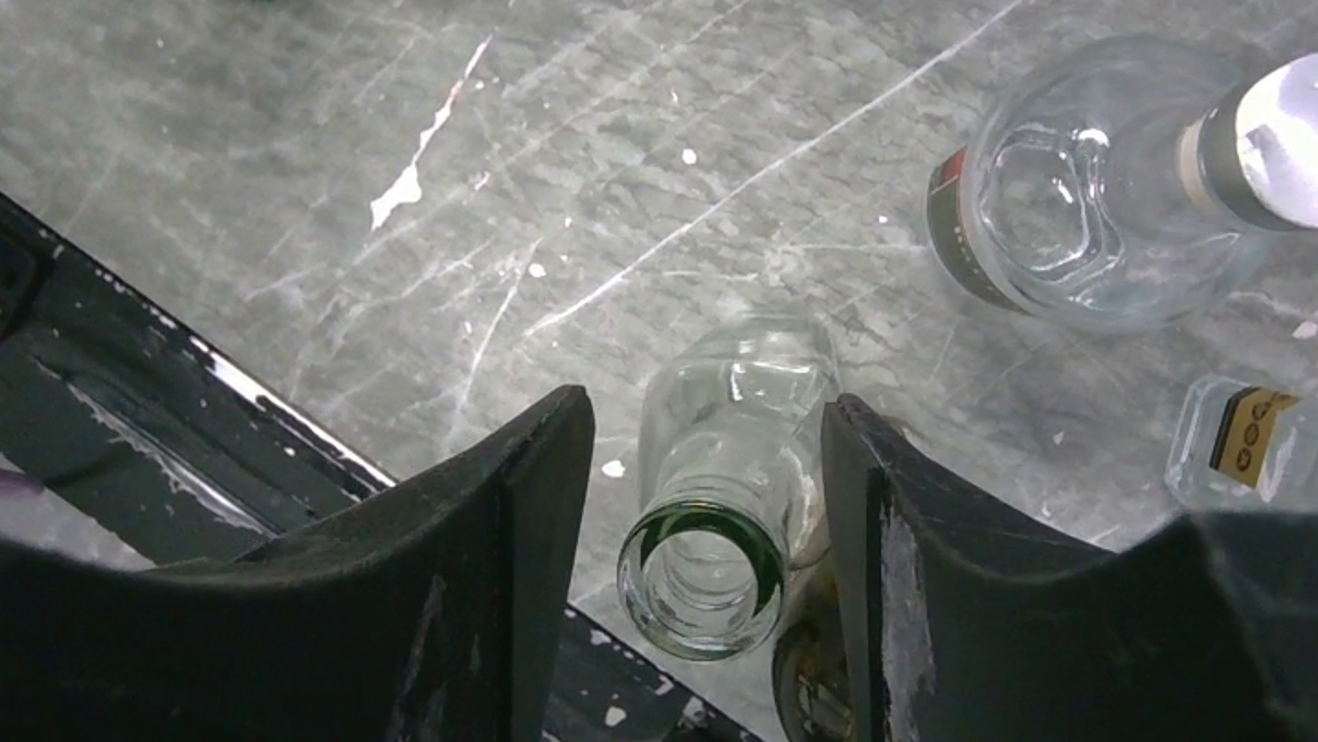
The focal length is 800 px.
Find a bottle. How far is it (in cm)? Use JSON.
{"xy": [1137, 171], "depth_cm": 20.3}
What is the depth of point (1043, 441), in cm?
38.1
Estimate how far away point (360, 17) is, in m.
0.400
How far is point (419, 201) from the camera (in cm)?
40.3
